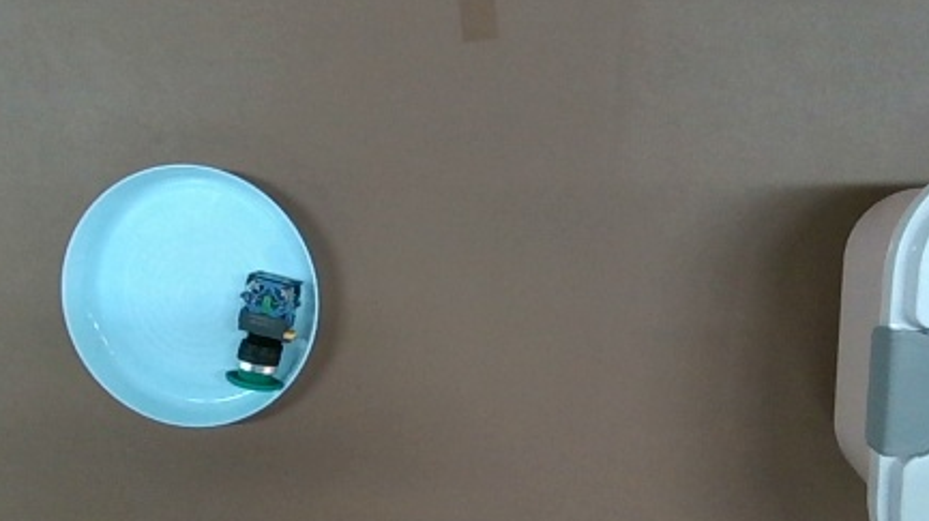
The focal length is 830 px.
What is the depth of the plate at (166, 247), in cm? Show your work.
Real span: about 18.4 cm
Edge pixels: (190, 166), (190, 425)
Span in the image = 425 - 166 = 259 px
Distance from the camera = focal length * real span / span in the image = 830 * 18.4 / 259 = 59.0 cm
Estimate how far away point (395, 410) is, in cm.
59.4
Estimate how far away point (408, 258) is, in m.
0.577
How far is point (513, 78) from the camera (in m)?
0.552
